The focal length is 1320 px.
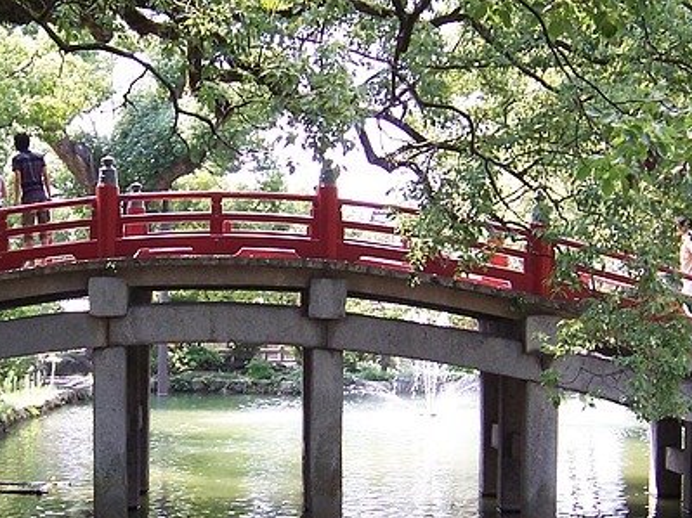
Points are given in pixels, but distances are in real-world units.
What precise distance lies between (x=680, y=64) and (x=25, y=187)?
776 cm

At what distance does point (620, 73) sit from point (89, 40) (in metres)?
4.52

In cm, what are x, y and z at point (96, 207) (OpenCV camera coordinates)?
(-283, -59, 1487)

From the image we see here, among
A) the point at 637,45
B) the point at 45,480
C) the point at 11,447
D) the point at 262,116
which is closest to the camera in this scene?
the point at 262,116

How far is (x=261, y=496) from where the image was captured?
17570mm

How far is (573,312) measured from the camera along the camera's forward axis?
14.6 metres

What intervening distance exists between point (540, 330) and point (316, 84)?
6633mm

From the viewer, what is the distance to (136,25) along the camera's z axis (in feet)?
34.1

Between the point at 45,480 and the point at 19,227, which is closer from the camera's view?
the point at 19,227

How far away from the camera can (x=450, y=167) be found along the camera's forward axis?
1108 cm

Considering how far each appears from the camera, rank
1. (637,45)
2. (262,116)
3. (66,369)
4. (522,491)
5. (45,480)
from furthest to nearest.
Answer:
(66,369), (45,480), (522,491), (637,45), (262,116)

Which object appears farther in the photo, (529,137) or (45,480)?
(45,480)

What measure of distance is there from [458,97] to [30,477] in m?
8.34

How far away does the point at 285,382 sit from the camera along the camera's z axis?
37.7 m

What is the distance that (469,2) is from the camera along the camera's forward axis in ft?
25.8

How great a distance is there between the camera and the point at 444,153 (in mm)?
11213

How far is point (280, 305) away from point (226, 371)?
2456 centimetres

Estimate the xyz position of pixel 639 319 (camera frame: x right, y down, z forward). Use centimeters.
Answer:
(257, 54, 1178)

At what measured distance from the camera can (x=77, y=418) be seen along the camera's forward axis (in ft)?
98.3

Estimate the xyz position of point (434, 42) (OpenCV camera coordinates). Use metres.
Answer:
(0.70, -1.73, 10.74)

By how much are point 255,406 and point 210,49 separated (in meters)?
25.1

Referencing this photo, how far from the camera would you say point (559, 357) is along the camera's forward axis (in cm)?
1460
